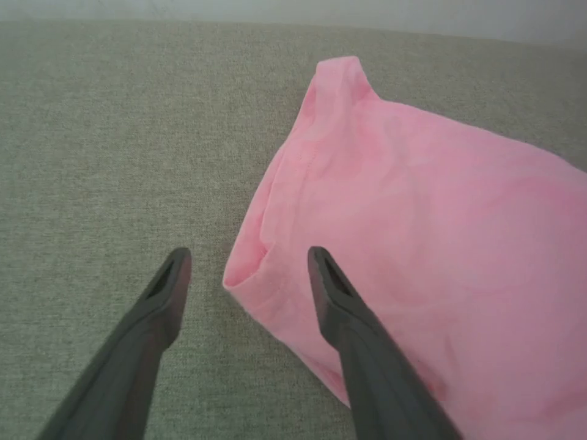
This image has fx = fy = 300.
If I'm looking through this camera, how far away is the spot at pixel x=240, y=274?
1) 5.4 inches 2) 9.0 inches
1
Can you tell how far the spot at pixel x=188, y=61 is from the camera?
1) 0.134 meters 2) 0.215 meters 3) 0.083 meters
2
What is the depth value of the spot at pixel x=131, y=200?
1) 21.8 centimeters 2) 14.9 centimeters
2
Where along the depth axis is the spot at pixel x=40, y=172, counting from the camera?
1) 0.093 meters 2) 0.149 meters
2
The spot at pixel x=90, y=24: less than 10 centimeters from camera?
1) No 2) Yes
1
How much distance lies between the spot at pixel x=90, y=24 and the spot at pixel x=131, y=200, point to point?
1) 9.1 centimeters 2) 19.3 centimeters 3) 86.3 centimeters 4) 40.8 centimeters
2
